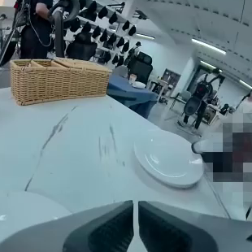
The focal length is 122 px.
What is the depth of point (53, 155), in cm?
16.9
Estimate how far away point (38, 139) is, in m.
0.18
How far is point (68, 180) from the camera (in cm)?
14.8
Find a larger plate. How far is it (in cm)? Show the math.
Location: (170, 161)
Edges: (139, 136), (198, 181)
Size in pixels = √((198 - 139)² + (181 - 136)²) = 74 px
Actual size ≈ 16.7 cm
Distance from the camera = focal length × actual size / size in pixels = 122 × 16.7 / 74 = 27.5 cm
